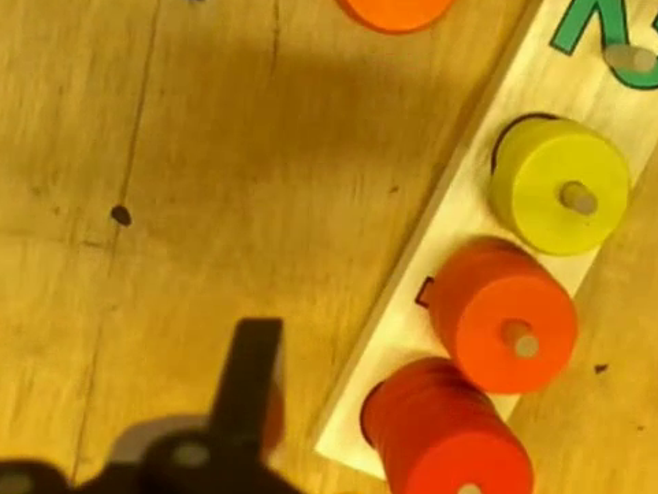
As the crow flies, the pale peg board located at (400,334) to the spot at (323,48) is 9cm.
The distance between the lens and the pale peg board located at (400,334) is 31cm.
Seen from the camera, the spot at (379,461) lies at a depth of 32cm.
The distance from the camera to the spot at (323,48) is 29cm.
